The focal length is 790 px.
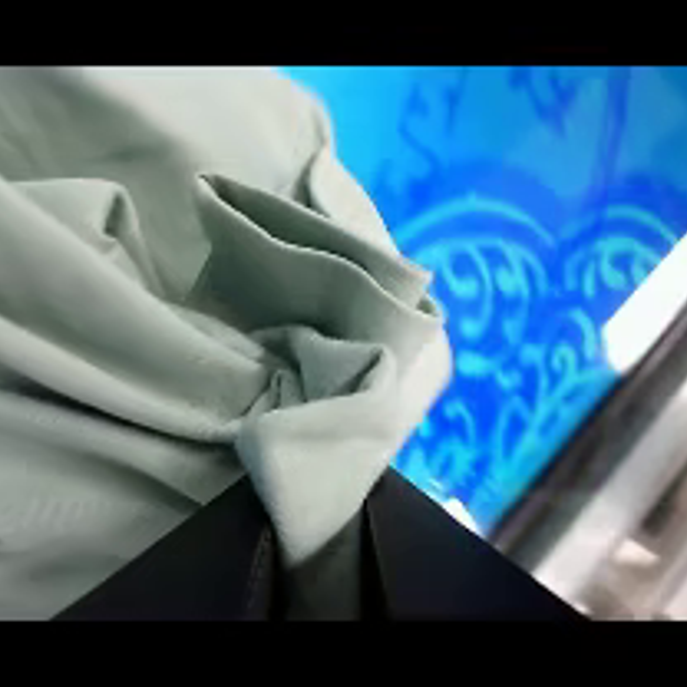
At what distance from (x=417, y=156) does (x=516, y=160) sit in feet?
0.246

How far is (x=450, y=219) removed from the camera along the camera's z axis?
0.446 m

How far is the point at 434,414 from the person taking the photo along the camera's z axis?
1.448 ft

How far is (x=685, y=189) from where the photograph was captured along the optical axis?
56.1cm

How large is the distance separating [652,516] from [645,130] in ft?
0.838

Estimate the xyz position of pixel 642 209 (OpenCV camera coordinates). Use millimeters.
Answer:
(199, -89, 537)

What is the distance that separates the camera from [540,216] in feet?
1.589

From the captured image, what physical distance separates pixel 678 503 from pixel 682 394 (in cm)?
7.5

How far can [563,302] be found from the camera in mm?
498

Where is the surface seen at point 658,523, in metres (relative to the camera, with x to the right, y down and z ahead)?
(0.209, 0.119, 0.530)

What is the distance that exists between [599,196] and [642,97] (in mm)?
78

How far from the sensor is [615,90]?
1.697 feet

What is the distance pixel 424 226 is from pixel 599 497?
0.653 ft

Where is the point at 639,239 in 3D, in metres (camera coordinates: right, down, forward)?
(0.197, -0.069, 0.536)

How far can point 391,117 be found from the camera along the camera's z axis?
0.420 m

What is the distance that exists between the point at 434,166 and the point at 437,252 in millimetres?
47

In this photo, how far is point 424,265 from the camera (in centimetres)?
43.6

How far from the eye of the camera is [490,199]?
1.515ft
